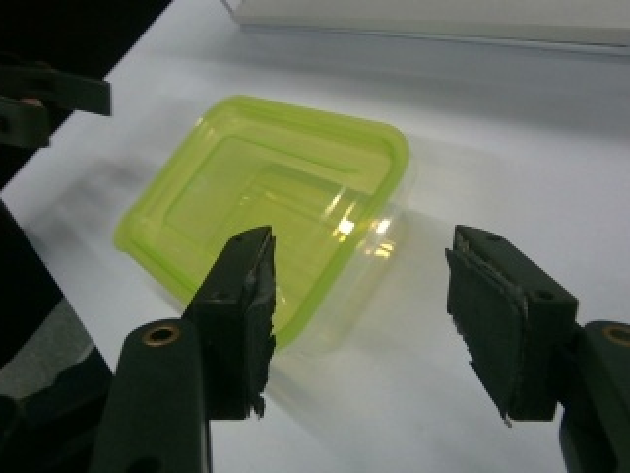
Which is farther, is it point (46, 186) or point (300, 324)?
point (46, 186)

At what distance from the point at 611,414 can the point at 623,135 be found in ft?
0.566

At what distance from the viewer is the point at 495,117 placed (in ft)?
0.718

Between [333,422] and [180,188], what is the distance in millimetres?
150

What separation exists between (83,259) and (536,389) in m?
0.350

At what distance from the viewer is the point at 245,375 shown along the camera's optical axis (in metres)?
0.073

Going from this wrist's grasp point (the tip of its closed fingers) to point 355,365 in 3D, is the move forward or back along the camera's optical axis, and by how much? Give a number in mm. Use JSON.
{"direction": "forward", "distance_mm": 80}

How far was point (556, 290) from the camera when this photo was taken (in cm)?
7.1

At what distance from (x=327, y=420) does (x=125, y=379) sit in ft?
0.471

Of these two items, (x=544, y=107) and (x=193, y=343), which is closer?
(x=193, y=343)

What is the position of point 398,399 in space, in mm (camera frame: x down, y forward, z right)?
(67, 176, 35)

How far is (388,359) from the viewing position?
7.33 inches

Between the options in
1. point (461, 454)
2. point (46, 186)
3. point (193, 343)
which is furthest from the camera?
point (46, 186)

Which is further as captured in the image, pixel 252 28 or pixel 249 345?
pixel 252 28

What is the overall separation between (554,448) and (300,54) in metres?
0.306

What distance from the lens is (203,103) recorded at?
1.223 ft

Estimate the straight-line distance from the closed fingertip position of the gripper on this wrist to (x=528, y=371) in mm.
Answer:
50

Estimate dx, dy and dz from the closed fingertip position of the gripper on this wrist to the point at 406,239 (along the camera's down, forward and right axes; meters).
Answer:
(-0.005, 0.099, 0.034)

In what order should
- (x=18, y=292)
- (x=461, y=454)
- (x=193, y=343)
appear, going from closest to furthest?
1. (x=193, y=343)
2. (x=461, y=454)
3. (x=18, y=292)

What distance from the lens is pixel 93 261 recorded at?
13.21 inches

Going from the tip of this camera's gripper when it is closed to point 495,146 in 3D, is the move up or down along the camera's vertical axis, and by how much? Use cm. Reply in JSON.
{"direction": "up", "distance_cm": 5.1}

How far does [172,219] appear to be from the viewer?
0.240 m

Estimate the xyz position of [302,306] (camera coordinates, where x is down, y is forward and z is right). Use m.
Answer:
(0.026, 0.158, -0.005)

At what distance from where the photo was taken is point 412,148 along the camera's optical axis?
0.237 m

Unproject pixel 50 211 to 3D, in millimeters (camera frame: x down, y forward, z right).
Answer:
(-23, 409, -250)

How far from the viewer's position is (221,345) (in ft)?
0.237
